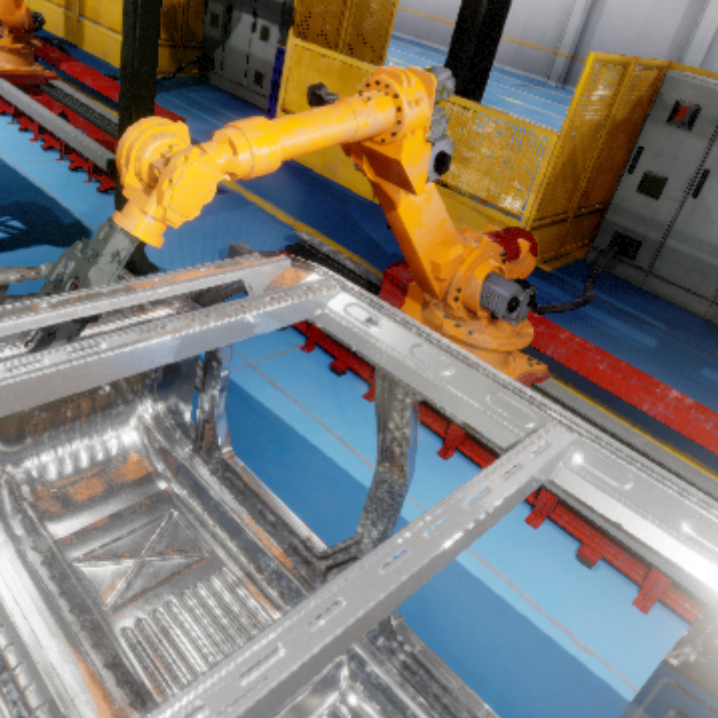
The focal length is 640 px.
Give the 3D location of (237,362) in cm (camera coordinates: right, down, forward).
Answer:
(-85, 0, 443)

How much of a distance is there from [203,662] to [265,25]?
32.9 feet

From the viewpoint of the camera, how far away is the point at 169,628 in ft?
7.94

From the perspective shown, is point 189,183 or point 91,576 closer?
point 189,183

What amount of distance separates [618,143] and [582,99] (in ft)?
4.78

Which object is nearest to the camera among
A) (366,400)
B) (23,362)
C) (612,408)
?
(23,362)

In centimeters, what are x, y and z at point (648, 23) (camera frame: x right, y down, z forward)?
(899, -1051, 1949)

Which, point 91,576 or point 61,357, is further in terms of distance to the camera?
point 91,576

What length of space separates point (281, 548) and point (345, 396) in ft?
6.04

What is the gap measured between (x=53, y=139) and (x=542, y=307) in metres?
5.63

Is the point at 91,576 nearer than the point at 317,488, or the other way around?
the point at 91,576

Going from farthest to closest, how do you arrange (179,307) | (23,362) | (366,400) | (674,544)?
(366,400) > (179,307) > (674,544) > (23,362)

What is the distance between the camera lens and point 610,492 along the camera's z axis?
1.26 meters

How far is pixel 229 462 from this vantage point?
276 centimetres

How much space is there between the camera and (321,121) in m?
2.12

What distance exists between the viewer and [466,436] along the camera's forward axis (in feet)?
13.4

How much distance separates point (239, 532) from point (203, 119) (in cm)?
804

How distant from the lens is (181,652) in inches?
93.0

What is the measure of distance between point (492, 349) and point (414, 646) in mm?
2097

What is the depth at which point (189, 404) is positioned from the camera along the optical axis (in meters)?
2.85

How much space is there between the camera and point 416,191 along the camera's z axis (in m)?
2.63

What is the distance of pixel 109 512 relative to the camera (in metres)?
2.75

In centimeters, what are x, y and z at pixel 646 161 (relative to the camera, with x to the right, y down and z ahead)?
(306, -213, 681)
